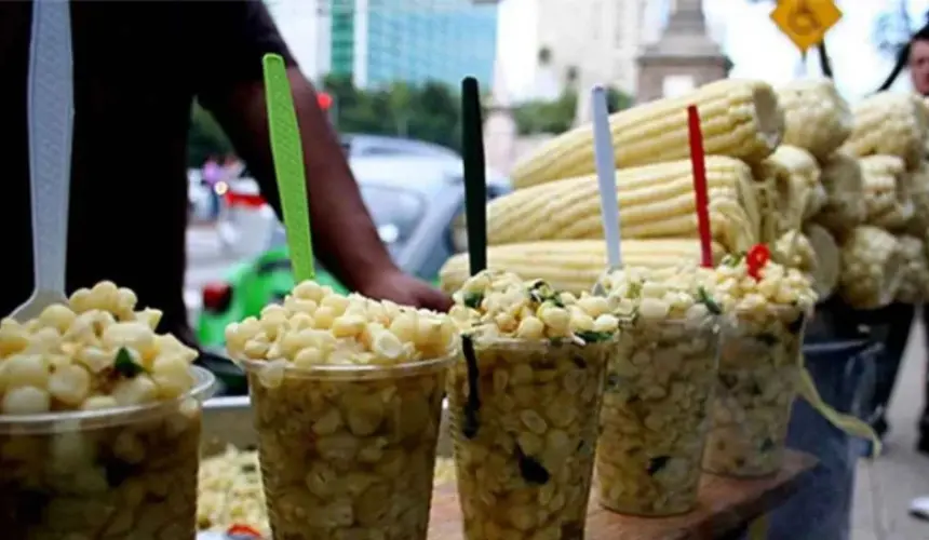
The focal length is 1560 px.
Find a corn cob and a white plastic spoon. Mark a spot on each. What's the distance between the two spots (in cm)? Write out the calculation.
Corn cob: at (575, 260), depth ≈ 100.6 cm
White plastic spoon: at (606, 181), depth ≈ 82.1 cm
Offset in the image plane ≈ 4.1 cm
Depth offset = 100.6 - 82.1 = 18.5 cm
Straight-line distance = sqrt(offset in the image plane^2 + depth offset^2) = sqrt(4.1^2 + 18.5^2) = 18.9 cm
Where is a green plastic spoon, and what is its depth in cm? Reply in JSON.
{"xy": [290, 166], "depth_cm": 67.2}
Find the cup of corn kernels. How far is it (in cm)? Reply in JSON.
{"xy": [657, 393], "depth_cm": 77.8}
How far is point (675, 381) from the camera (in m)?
0.780
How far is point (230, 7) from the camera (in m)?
1.136
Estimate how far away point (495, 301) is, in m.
0.693
